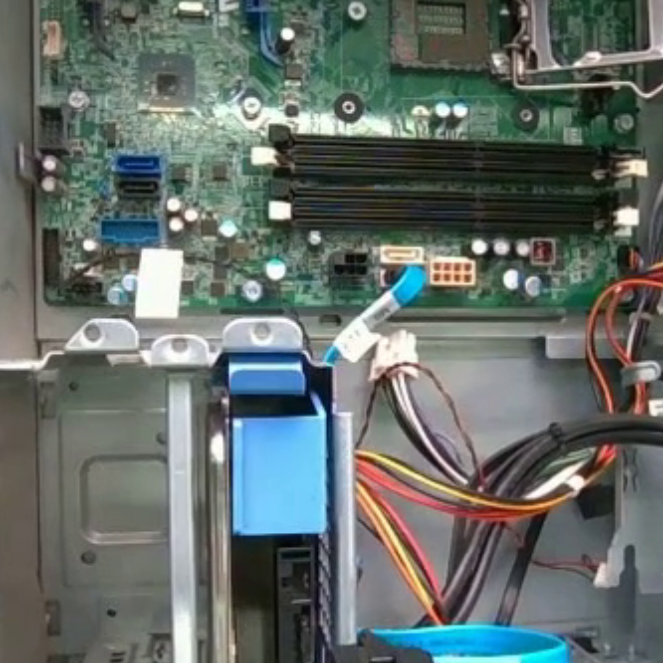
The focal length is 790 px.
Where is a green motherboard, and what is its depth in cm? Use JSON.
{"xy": [225, 22], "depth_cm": 31.1}
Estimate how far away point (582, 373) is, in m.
0.349
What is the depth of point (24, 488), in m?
0.294
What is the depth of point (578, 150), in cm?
32.7
